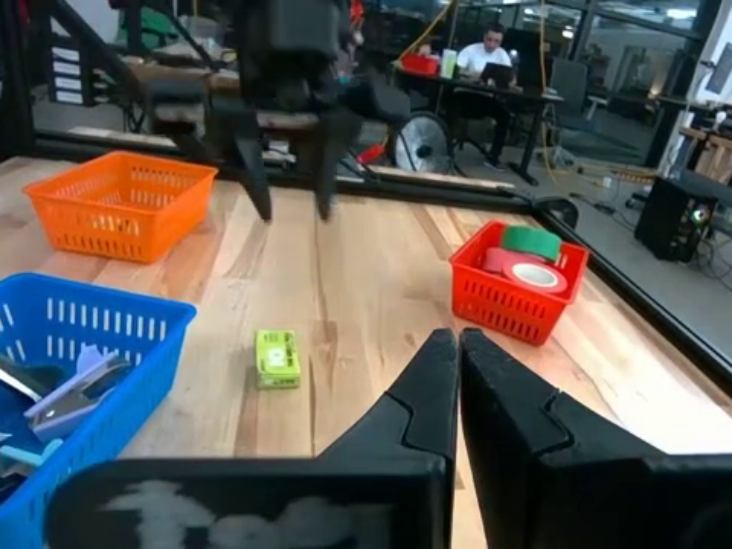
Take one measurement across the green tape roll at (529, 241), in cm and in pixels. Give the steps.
Physical size ≈ 6.1 cm
Edges: (503, 234), (559, 249)
Size in pixels = √((559 − 503)² + (249 − 234)²) = 58 px
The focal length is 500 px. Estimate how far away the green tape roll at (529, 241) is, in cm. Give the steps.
Distance = focal length × physical size / size in pixels = 500 × 6.1 / 58 = 52.6 cm
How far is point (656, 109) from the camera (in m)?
3.91
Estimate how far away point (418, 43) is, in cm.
312.6
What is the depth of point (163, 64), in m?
1.62
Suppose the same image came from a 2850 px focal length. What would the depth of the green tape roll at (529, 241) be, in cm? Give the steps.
Distance = focal length × physical size / size in pixels = 2850 × 6.1 / 58 = 299.7 cm
